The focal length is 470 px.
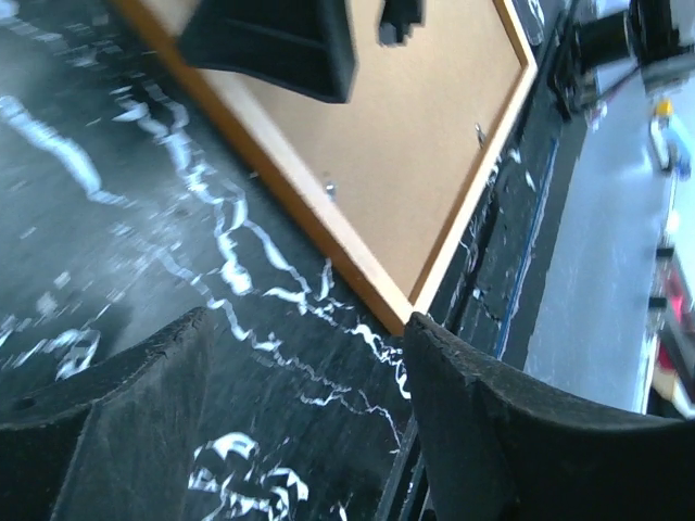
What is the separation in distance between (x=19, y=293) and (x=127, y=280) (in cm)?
4.3

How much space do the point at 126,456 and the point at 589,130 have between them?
2.353ft

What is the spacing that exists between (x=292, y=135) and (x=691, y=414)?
1.229 meters

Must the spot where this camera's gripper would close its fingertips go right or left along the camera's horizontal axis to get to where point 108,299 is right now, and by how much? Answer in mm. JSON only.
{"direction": "left", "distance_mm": 93}

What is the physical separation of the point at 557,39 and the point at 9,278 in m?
0.630

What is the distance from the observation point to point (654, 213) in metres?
0.904

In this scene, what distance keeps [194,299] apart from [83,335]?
5.5 cm

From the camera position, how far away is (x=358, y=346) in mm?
315

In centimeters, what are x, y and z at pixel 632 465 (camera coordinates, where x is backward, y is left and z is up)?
(-4.9, -2.9, -2.1)

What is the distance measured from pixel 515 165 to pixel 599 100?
0.821 feet

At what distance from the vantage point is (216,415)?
236mm

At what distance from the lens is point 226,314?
243mm

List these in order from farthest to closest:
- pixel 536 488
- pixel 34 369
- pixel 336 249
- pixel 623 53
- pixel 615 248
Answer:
pixel 615 248 → pixel 623 53 → pixel 336 249 → pixel 34 369 → pixel 536 488

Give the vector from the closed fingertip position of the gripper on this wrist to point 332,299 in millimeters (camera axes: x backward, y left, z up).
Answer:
(-151, -3, -5)

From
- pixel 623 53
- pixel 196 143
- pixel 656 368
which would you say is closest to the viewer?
pixel 196 143

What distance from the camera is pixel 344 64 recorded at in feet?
0.563

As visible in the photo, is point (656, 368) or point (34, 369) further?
point (656, 368)

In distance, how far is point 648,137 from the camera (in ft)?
2.944

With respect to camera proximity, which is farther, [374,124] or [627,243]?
[627,243]

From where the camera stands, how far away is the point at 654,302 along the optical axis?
86.4 cm

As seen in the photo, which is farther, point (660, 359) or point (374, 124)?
point (660, 359)

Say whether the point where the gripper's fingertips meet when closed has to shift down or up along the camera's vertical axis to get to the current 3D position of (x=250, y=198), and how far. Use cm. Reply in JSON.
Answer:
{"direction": "up", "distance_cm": 5.4}

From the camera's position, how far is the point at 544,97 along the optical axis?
0.555 metres

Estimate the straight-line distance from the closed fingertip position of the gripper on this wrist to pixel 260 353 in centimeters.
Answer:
11.9

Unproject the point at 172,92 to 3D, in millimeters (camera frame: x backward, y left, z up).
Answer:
(-225, 86, 82)

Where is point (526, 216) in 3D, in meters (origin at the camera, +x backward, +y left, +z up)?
(-0.508, -0.186, 0.046)

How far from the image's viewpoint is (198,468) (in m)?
0.227
